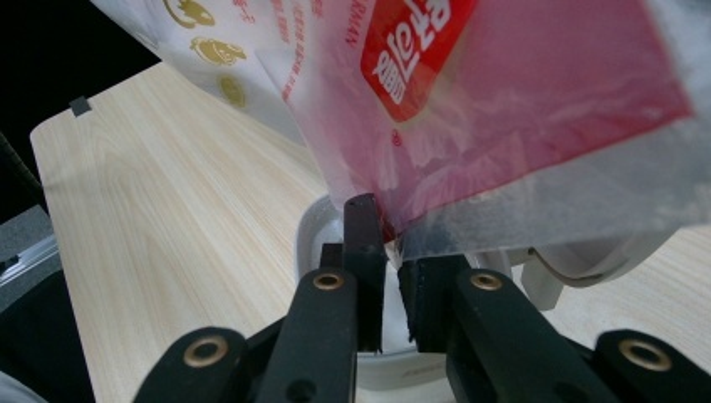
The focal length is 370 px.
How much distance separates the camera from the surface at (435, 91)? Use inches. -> 2.8
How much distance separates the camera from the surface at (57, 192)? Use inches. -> 14.5
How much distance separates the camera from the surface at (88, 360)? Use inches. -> 9.6
